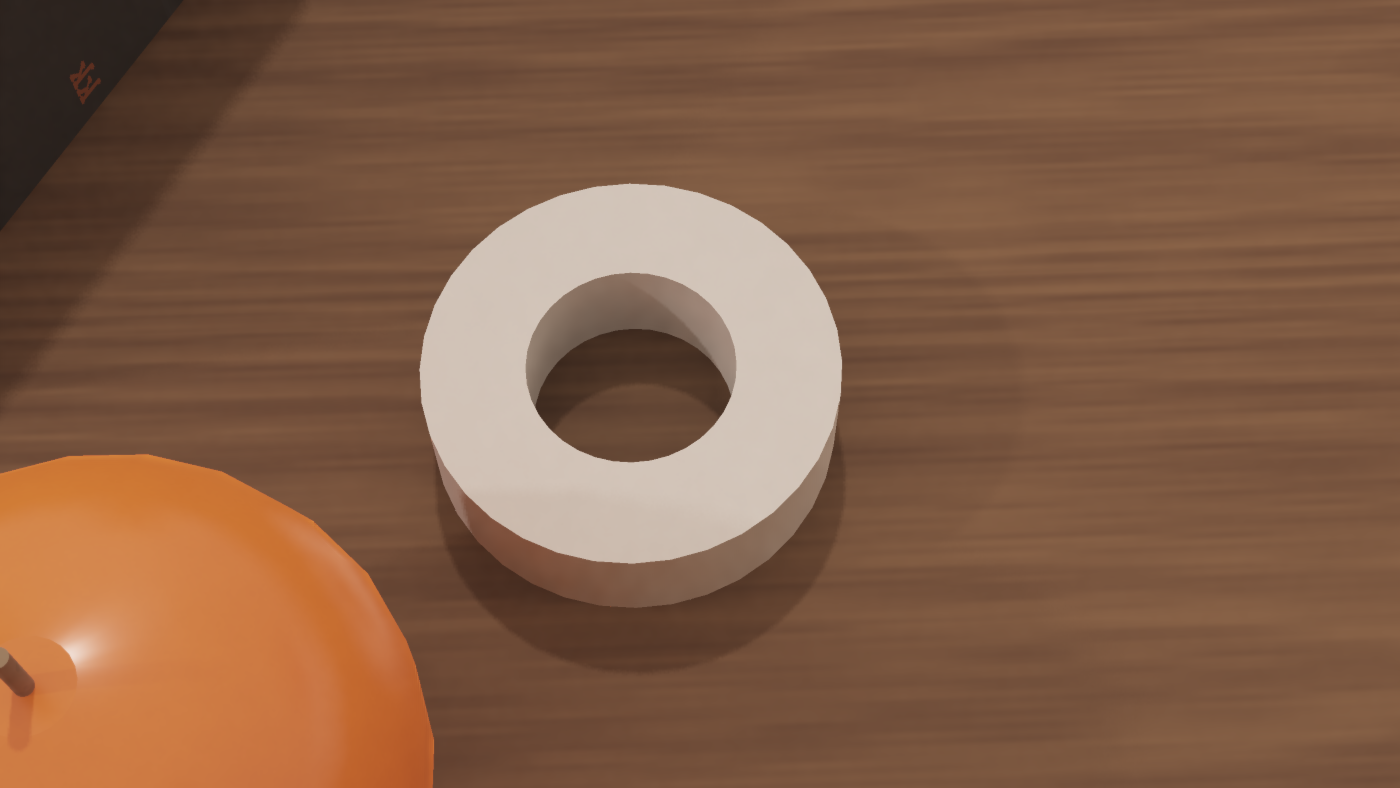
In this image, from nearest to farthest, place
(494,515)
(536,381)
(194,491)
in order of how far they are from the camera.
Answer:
(194,491) → (494,515) → (536,381)

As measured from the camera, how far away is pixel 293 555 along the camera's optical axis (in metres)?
0.264

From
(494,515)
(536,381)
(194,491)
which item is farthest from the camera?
(536,381)

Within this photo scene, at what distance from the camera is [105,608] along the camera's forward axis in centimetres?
24.8

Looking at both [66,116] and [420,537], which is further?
[66,116]

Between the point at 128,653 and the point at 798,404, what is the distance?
0.375ft

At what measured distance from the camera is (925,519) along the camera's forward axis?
334 millimetres

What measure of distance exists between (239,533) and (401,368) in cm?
8.6

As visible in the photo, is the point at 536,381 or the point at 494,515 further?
the point at 536,381

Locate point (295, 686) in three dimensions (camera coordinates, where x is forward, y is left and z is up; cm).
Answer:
(25.2, 4.8, -3.4)

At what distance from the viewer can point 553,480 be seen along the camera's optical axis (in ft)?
1.037

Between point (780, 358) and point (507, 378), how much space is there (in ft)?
0.136

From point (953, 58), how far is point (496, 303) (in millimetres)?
97

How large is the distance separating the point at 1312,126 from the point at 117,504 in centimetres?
21.3

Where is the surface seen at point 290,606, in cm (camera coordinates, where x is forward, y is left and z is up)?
(25.8, 4.9, -2.6)

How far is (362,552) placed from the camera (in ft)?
1.088

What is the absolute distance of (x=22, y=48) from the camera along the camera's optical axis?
1.106ft

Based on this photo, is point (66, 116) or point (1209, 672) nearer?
point (1209, 672)

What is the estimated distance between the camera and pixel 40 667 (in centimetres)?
24.3

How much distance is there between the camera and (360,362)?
34.6cm

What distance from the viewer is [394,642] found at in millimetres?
274

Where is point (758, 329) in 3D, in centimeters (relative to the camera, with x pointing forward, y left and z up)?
(32.7, -0.9, 1.0)
